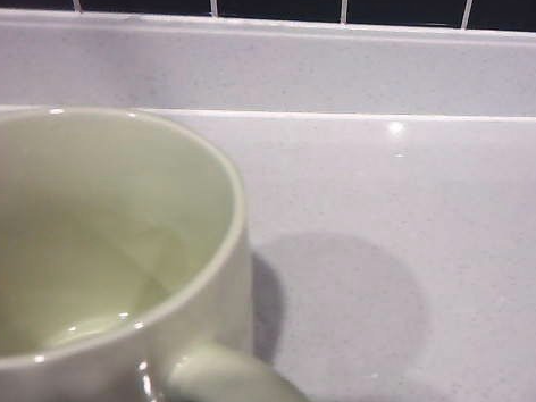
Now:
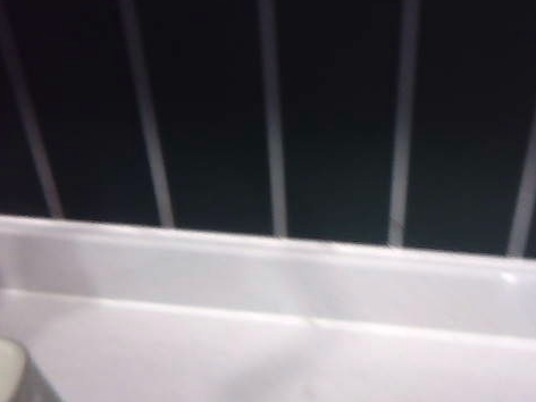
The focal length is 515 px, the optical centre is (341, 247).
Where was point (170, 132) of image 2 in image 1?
out of view
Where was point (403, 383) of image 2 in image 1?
[237, 158]
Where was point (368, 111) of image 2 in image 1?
out of view
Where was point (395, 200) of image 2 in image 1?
out of view
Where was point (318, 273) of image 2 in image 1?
[131, 47]
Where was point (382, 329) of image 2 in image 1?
[216, 114]
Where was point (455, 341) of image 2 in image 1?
[295, 121]
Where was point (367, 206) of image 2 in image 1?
out of view
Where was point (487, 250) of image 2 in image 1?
[318, 13]
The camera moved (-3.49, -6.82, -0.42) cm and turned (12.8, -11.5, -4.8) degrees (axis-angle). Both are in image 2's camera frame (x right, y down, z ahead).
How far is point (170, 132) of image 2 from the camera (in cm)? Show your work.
Same point in image 1: out of view, so can't triangulate
Depth by eye ≈ 31.8 cm
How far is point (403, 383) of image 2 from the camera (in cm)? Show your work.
Same point in image 1: (237, 158)
Lens distortion: small
With the camera's turn undone = (237, 158) rotated by (-12.8, 11.5, 4.8) degrees = (346, 271)
Shift in y = 271 - 383 = -112 px
Pixels from centre = 271 - 247 = 24 px
Depth = (focal length * move down - pixels from centre * move ahead) / shift = (515 * (-6.82) - 24 * (-0.42)) / (-112) = (-3512.3 - (-10.08)) / (-112) = -3502.22 / (-112) = 31.3 cm
